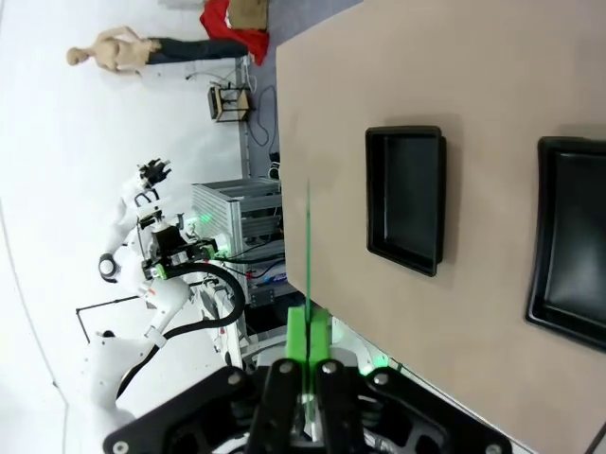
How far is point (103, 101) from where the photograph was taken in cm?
257.5

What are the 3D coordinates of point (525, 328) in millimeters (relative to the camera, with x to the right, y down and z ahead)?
(260, 108, 326)

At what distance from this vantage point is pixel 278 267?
89.80 inches

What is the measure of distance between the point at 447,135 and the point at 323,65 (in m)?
0.305

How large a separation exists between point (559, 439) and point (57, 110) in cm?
361.5

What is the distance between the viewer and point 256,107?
2966mm

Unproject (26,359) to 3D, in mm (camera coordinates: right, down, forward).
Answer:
(-3023, 1354, 2626)

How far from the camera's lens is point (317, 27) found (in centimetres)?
56.6

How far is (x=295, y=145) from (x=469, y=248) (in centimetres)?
45.3

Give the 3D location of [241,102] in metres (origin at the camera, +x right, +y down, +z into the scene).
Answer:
(-0.582, -1.266, 3.003)

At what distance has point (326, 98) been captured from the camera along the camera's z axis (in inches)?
23.32

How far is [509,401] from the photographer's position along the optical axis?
1.137 ft

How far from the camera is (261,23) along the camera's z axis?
2.466 meters

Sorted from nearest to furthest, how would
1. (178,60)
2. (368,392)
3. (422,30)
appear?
1. (368,392)
2. (422,30)
3. (178,60)

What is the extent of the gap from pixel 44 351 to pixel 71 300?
751 millimetres

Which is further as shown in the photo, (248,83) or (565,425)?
(248,83)

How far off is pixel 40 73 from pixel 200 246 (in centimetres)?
313.2

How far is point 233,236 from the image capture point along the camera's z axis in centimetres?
175.5

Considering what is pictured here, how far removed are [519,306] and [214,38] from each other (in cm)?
301.0

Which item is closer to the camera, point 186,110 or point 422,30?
point 422,30

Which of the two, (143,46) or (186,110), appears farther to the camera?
(186,110)

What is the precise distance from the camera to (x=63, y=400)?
114.85 inches

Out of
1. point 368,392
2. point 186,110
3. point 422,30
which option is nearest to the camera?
point 368,392
